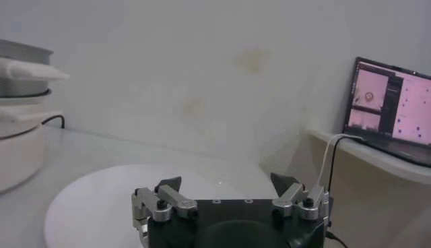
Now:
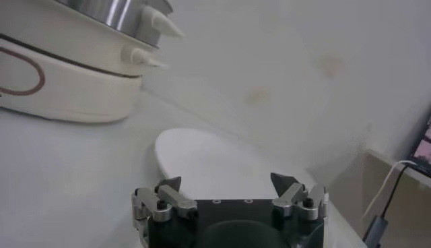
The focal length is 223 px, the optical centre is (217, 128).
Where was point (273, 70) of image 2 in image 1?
[198, 78]
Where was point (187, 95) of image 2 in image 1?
[119, 124]
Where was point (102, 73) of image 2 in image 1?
out of view
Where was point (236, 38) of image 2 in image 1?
[152, 55]
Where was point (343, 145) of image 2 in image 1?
[285, 133]
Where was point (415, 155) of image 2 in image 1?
[349, 124]
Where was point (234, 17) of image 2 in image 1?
[144, 35]
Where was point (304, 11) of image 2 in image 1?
[212, 14]
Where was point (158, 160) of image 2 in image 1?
[46, 228]
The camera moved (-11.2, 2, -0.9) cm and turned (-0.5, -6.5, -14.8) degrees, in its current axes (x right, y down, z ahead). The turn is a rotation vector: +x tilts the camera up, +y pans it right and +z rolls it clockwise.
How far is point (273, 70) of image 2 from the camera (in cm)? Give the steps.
In image 1: (198, 78)
Lens distortion: small
With the camera's turn undone = (198, 78) rotated by (0.5, 6.5, 14.8) degrees = (237, 76)
Shift in x = 237 - 273 = -36 px
Pixels from centre = 237 - 217 = 20 px
Depth = (focal length * move right - pixels from centre * move ahead) / shift = (223 * (-11.2) - 20 * (-0.9)) / (-36) = (-2497.6 - (-18)) / (-36) = -2479.6 / (-36) = 68.9 cm
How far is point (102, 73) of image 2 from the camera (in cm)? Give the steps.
In image 1: out of view, so can't triangulate
Depth by eye ~ 31.5 cm
